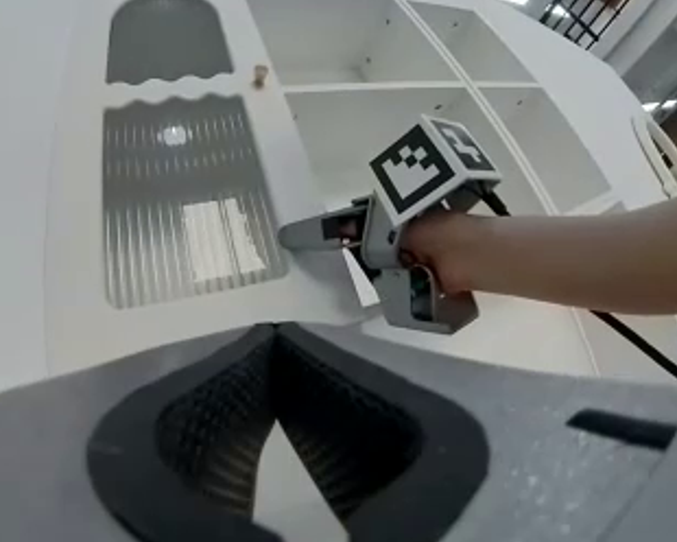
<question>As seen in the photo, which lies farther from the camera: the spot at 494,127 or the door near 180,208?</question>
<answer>Probably the spot at 494,127.</answer>
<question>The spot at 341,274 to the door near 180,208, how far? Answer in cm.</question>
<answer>Estimated: 18.3 cm.</answer>
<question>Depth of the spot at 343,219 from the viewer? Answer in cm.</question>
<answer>Around 30.2 cm.</answer>
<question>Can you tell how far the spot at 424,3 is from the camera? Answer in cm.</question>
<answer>It's about 66.1 cm away.</answer>
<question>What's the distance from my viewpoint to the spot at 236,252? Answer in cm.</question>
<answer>Roughly 32.3 cm from the viewpoint.</answer>
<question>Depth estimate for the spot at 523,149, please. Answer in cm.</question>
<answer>I'd say 79.4 cm.</answer>
